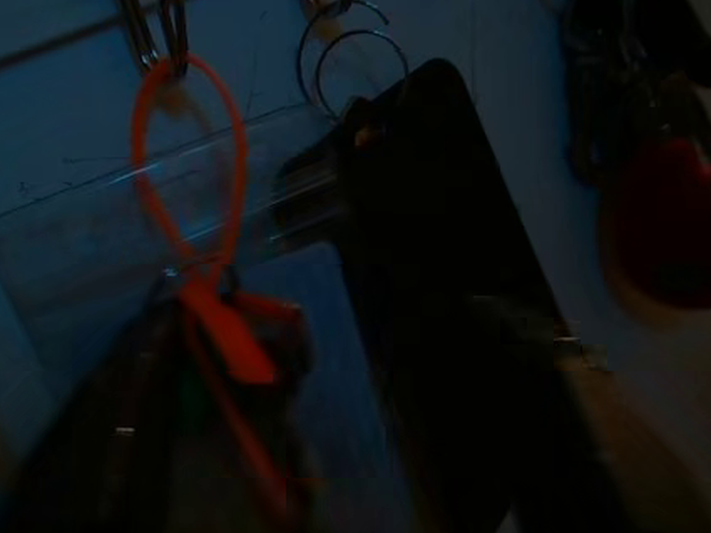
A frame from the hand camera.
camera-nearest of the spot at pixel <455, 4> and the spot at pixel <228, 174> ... spot at pixel <228, 174>
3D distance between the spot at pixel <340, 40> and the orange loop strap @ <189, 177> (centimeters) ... 4.9
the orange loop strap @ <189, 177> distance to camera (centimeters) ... 13.3
